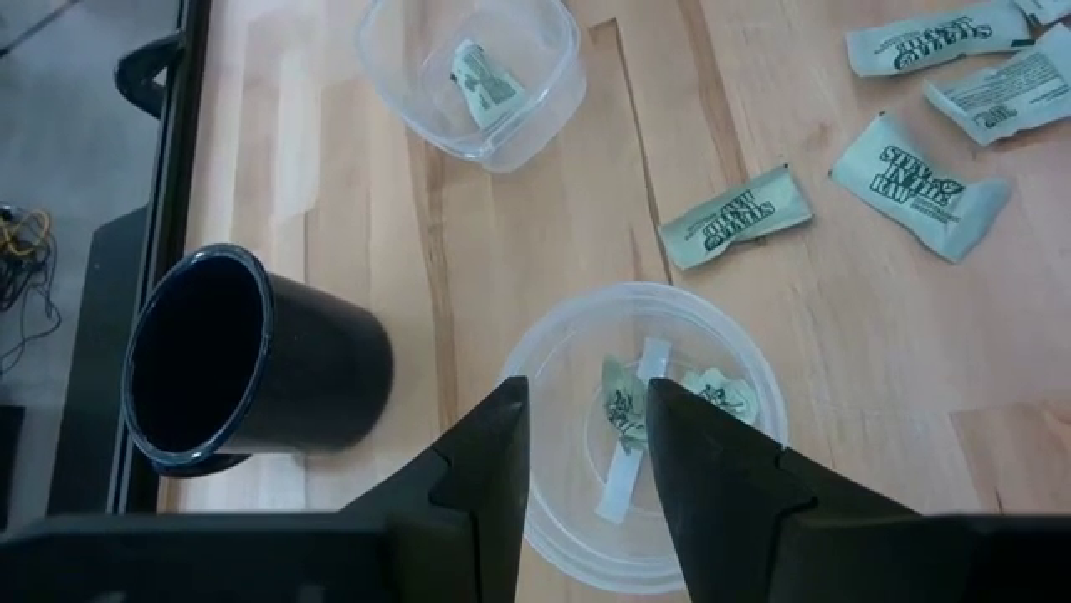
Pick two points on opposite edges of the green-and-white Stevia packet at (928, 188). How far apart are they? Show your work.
Real span ≈ 5.8 cm
Edges: (857, 140), (988, 228)
Span in the image = √((988 − 857)² + (228 − 140)²) = 158 px
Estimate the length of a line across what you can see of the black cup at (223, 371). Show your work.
Real span ≈ 12.0 cm
Edges: (137, 328), (358, 439)
Span in the image = √((358 − 137)² + (439 − 328)²) = 247 px
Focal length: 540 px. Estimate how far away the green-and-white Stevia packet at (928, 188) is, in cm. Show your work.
Depth = focal length × real span ÷ span in the image = 540 × 5.8 ÷ 158 = 19.8 cm
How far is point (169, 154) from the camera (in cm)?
42.9
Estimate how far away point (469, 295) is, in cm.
29.5
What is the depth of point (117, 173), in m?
2.247
